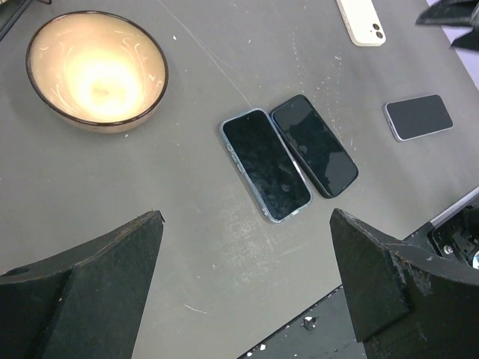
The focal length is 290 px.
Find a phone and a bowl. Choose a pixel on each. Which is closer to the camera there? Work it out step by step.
Phone: at (313, 143), depth ≈ 42.0 cm
Bowl: at (97, 67), depth ≈ 33.3 cm
Depths: 33.3 < 42.0
Closer: bowl
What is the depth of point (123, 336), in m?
0.103
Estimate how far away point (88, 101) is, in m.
0.330
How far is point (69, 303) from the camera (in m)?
0.073
